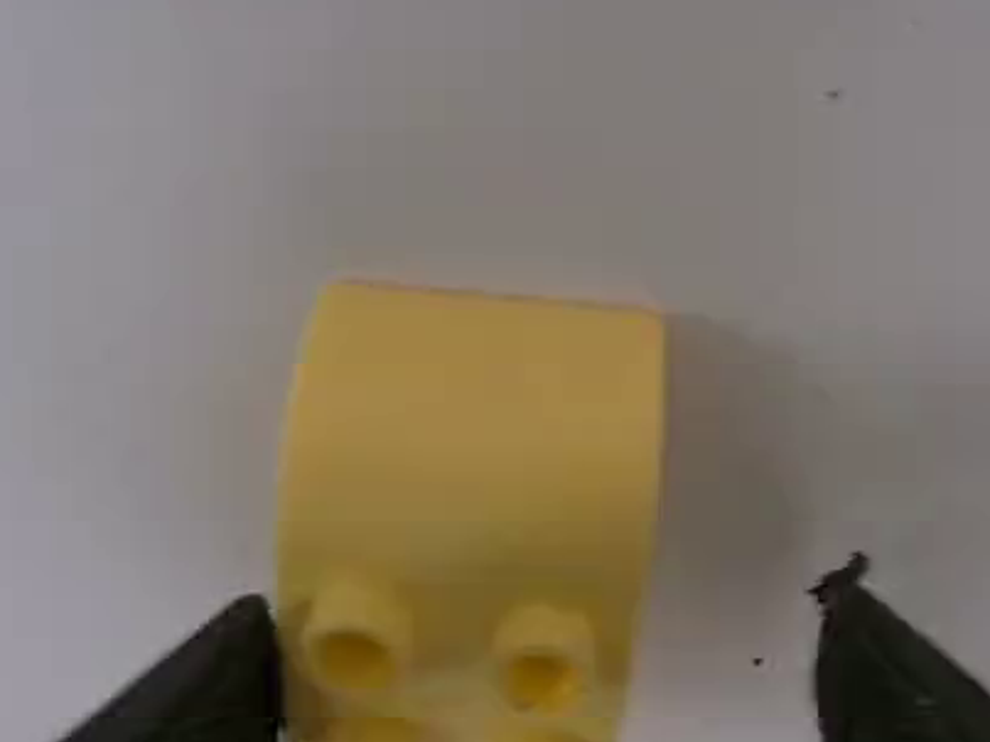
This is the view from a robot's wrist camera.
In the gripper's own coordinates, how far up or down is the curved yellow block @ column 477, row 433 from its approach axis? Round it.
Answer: Up by 1 inch.
